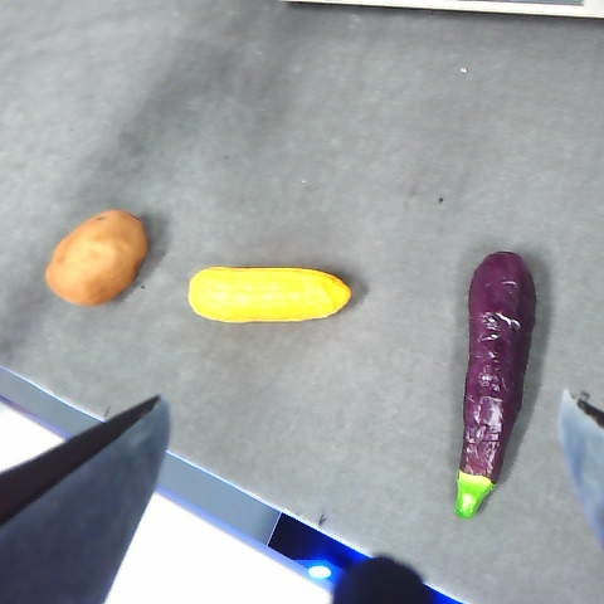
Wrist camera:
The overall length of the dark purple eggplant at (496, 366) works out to 15.2 centimeters.
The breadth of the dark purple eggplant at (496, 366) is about 3.6 centimeters.
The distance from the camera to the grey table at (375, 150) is 46.9 centimeters.
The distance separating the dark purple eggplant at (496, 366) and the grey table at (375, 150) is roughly 21.9 centimeters.
